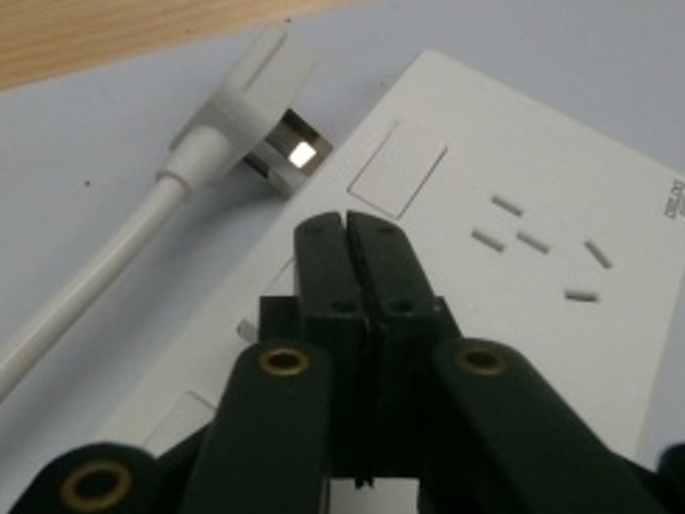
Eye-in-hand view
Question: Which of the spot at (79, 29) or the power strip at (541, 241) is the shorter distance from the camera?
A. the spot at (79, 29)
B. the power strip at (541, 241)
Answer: B.

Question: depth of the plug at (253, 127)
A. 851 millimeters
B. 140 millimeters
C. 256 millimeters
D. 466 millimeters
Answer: B.

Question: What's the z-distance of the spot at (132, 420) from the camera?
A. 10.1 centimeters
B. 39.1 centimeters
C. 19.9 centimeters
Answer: A.

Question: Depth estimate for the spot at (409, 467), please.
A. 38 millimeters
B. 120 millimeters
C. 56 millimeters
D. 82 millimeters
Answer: D.

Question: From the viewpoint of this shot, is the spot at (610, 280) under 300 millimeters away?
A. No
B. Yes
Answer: B.

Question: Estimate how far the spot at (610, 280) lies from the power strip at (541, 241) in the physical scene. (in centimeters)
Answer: 1.7 centimeters.

